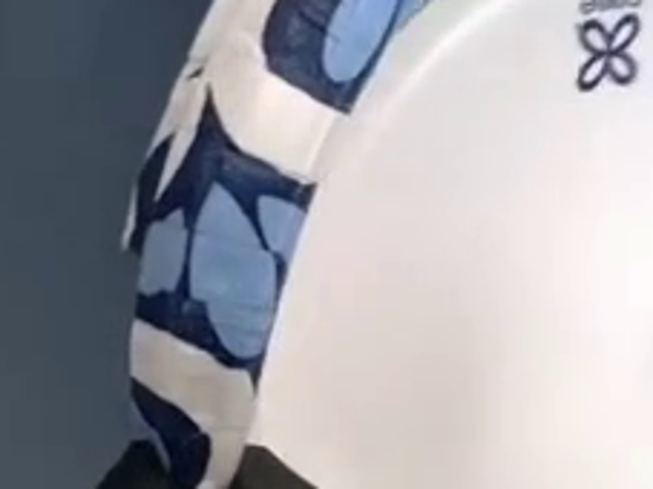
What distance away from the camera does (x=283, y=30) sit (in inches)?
3.55

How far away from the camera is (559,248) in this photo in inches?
6.32

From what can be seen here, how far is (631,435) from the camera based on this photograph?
177 millimetres

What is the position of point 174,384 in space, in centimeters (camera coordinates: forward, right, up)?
(9.2, -1.5, -1.4)

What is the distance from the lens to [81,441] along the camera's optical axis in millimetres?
143

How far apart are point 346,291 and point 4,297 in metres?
0.051

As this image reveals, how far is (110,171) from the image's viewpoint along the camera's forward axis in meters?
0.130

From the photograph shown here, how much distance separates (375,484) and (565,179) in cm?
5.6

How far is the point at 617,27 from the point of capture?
0.150 metres

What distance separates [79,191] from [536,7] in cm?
6.9

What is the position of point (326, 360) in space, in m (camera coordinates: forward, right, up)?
(0.143, -0.001, -0.018)

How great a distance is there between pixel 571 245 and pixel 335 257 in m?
0.043

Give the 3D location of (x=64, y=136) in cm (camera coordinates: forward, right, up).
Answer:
(12.7, -3.6, 1.5)

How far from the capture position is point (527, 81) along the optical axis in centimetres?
14.7

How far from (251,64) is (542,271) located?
8.5 cm

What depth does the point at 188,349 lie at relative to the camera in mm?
92

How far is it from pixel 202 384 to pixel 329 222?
5.0cm

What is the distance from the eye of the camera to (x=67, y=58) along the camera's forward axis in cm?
12.3
